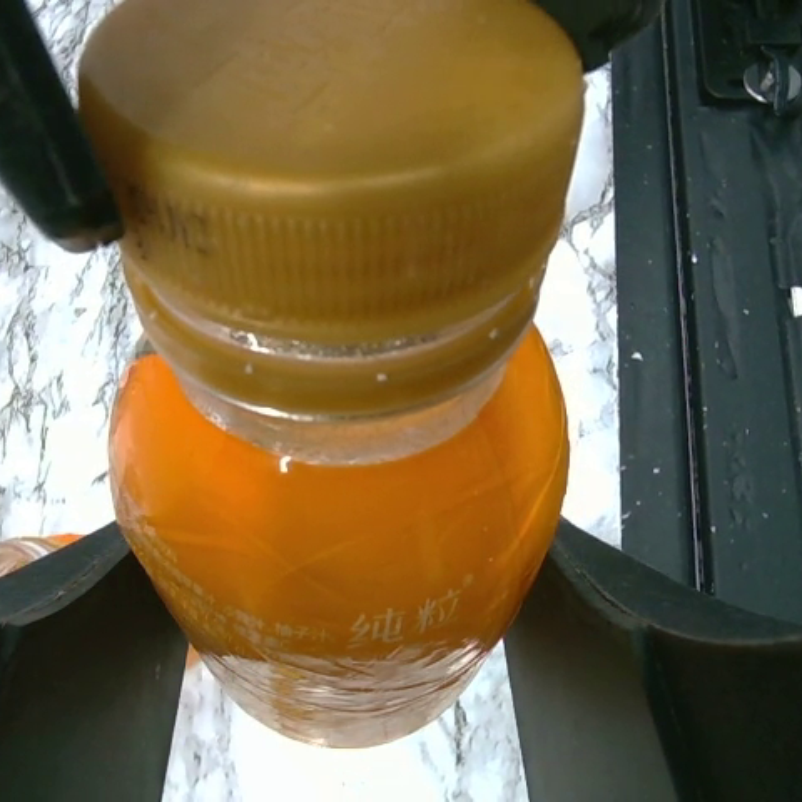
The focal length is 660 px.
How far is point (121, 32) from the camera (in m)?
0.049
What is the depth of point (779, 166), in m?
0.346
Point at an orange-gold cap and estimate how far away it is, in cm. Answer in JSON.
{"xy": [336, 171], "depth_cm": 4.0}
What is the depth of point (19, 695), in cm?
6.9
